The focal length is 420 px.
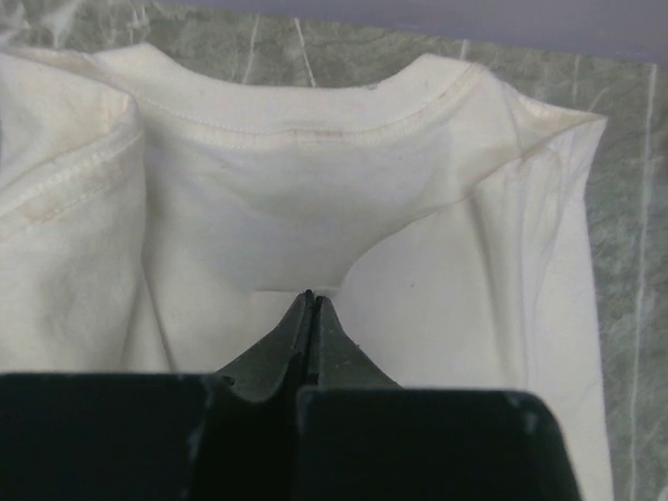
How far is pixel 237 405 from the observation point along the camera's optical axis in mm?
41

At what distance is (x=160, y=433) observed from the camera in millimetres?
31

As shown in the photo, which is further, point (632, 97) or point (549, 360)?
point (632, 97)

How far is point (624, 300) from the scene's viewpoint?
24.9cm

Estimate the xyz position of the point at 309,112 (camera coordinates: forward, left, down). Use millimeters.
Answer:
(188, 11, -61)

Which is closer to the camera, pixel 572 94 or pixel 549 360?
pixel 549 360

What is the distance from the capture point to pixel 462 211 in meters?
0.212

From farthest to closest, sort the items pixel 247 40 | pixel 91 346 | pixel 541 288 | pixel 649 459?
pixel 649 459, pixel 541 288, pixel 247 40, pixel 91 346

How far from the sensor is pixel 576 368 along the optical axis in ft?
0.722

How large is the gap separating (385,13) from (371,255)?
112mm

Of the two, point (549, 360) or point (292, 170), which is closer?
point (292, 170)

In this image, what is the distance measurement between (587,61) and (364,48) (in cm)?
14.9

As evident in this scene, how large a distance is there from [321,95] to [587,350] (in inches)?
7.48

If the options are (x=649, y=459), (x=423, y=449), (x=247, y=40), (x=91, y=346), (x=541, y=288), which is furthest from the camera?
(x=649, y=459)

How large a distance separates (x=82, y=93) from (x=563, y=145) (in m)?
0.200

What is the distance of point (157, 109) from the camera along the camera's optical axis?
0.545 ft

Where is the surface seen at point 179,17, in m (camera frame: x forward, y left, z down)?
(0.172, 0.063, -0.095)

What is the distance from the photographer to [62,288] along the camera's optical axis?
0.116m

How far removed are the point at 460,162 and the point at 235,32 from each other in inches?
4.77

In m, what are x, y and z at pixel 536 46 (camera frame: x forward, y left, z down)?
(0.237, -0.114, -0.115)

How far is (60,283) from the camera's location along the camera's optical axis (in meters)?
0.116

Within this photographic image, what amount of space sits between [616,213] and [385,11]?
0.180 metres

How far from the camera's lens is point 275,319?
17.6 cm
